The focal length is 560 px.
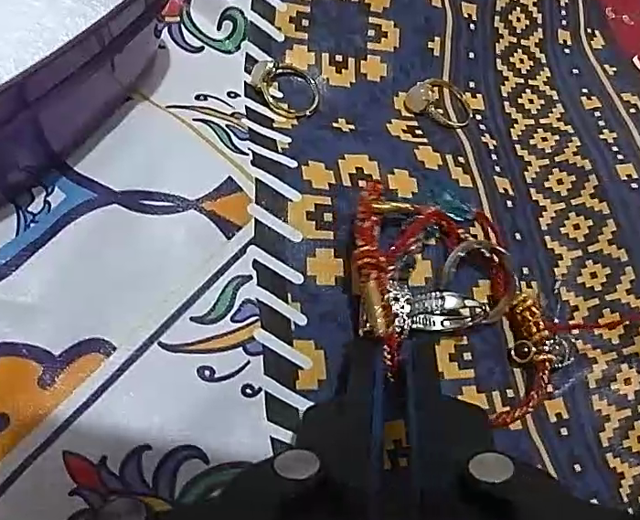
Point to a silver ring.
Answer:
(442, 308)

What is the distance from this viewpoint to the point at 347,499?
78 mm

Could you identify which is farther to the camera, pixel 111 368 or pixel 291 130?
pixel 291 130

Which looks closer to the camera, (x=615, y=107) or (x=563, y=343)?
(x=563, y=343)

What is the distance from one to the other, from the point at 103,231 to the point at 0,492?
60mm

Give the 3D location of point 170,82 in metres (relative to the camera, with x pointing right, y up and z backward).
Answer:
(-0.042, 0.048, -0.146)

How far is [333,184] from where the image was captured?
0.472 feet

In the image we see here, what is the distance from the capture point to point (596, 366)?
14.7 cm

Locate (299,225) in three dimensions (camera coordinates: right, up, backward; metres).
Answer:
(-0.005, 0.008, -0.135)

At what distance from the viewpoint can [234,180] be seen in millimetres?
133

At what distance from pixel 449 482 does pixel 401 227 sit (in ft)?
0.260

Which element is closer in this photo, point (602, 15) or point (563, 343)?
point (563, 343)

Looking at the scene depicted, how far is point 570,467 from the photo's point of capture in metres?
0.132

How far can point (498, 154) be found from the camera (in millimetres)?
177

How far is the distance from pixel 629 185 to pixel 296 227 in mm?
115

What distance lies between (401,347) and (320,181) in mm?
48

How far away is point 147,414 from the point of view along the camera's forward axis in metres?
0.106

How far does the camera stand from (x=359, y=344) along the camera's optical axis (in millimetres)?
119
